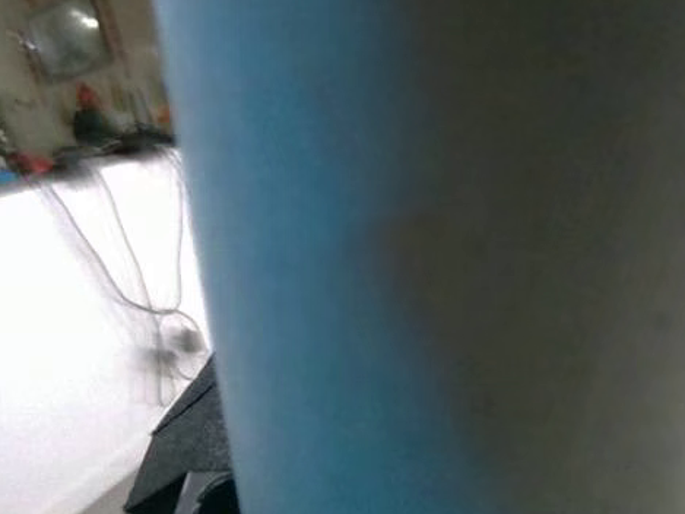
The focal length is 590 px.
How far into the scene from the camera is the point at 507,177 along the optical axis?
42mm

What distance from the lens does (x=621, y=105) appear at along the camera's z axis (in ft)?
0.130

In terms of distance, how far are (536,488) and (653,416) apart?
1.3cm

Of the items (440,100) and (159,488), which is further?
(159,488)

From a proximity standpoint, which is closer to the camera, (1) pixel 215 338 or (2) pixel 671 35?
(2) pixel 671 35

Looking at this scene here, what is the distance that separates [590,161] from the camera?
4.1cm

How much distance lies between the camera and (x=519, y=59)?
39 mm

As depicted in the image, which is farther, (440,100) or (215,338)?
(215,338)

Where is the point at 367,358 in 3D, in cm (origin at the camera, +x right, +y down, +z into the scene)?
(0.2, 0.9, 5.1)

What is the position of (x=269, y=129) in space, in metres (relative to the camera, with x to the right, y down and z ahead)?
(-0.006, -0.010, 0.045)

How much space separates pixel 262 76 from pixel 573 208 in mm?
25

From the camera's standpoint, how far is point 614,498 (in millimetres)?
56

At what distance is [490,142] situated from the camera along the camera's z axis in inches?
1.63

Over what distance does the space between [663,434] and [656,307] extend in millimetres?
14

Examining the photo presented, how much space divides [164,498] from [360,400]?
0.095ft

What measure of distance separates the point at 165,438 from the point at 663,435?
54 mm

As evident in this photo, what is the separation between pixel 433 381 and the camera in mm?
51

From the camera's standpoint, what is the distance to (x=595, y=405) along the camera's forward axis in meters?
0.050

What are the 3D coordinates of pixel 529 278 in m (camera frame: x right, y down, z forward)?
(0.015, 0.002, 0.046)

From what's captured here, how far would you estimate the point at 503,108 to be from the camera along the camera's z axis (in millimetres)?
40
